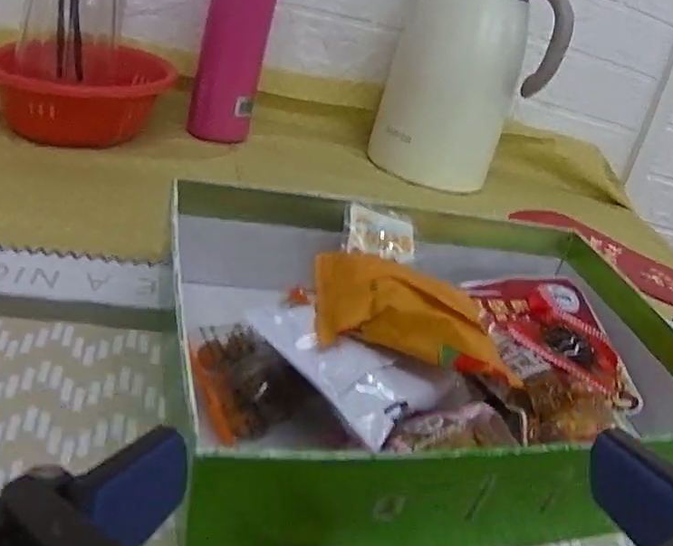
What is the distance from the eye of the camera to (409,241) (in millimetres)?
413

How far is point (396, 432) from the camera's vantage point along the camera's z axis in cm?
26.0

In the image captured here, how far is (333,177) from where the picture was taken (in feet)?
2.078

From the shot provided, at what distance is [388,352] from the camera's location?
286mm

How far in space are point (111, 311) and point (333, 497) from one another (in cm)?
19.4

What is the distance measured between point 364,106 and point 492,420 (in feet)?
1.713

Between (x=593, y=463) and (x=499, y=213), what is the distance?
21.58 inches

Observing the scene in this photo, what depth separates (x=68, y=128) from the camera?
521 millimetres

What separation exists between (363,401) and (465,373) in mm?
57

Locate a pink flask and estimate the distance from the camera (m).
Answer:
[235,38], 0.594 m

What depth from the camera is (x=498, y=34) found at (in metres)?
0.605

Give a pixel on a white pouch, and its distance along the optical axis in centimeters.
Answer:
(353,378), 26.9 centimeters

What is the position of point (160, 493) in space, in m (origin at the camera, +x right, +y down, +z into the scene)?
(-0.034, 0.042, 0.120)

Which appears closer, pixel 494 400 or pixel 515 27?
pixel 494 400

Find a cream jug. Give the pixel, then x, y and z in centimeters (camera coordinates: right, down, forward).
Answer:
(462, 70), at (11.8, -19.5, 61.9)

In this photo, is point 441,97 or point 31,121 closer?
point 31,121

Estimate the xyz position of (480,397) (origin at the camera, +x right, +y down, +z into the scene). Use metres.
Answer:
(0.063, 0.055, 0.288)

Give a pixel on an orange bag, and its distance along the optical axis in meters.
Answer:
[398, 310], 0.275 meters

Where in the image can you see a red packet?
(548, 328)

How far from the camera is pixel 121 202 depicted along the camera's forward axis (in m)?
0.479

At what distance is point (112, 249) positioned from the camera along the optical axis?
16.46 inches

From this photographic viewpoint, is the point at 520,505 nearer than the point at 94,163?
Yes

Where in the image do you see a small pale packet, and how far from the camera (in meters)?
(378, 228), 0.397 meters
